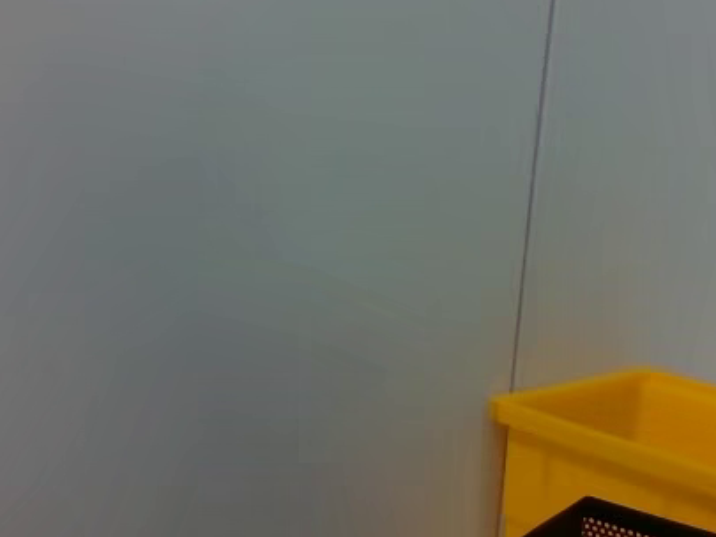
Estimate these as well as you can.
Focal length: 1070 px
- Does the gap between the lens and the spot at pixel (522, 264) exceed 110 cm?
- No.
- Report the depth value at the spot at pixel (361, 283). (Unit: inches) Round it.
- Roughly 18 in.
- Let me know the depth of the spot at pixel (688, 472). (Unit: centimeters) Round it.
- Roughly 47 cm.
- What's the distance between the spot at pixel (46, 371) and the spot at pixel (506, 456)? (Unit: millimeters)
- Roughly 259 mm.
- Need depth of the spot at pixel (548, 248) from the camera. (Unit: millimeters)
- Roughly 547 mm.
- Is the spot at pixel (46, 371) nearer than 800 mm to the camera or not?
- Yes.
